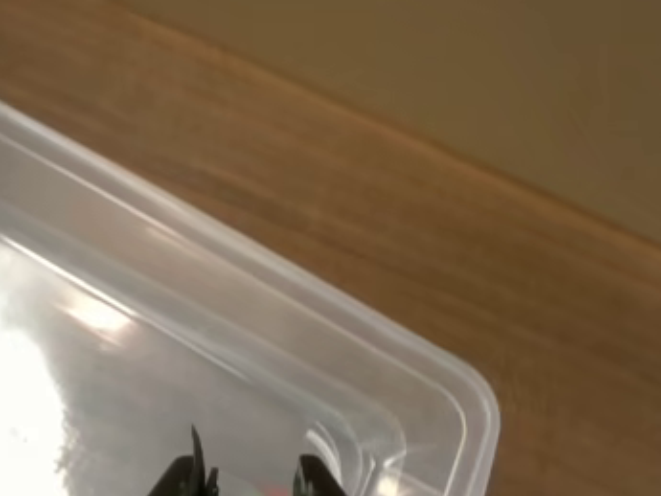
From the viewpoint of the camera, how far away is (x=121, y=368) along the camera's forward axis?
0.981ft

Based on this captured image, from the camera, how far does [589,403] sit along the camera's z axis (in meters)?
0.356

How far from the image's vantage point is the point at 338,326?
0.244m

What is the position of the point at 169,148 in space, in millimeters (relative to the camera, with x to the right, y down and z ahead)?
(-99, -61, 374)

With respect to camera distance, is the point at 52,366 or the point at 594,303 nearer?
the point at 52,366

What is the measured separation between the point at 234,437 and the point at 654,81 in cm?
27.7

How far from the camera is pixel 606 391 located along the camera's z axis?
36.2 cm

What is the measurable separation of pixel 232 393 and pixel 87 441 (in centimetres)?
7.3

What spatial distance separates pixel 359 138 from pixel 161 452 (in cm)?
23.3

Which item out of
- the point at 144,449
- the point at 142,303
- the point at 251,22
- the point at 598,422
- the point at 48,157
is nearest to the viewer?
the point at 48,157

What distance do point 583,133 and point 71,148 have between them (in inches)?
11.11

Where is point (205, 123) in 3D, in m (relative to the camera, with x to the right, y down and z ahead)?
(-0.080, -0.079, 0.391)

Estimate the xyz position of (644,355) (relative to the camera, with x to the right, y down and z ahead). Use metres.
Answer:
(0.180, 0.063, 0.381)

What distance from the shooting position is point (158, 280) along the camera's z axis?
0.310 meters

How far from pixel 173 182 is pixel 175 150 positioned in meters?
0.024

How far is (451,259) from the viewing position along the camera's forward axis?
1.253 feet

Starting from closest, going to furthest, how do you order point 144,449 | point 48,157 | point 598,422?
1. point 48,157
2. point 144,449
3. point 598,422

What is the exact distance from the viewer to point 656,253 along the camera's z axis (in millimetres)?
422

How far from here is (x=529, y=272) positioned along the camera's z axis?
1.282 ft

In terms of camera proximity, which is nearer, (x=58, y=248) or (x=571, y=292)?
(x=58, y=248)

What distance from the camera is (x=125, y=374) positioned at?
0.298 meters

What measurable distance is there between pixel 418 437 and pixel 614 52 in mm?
216
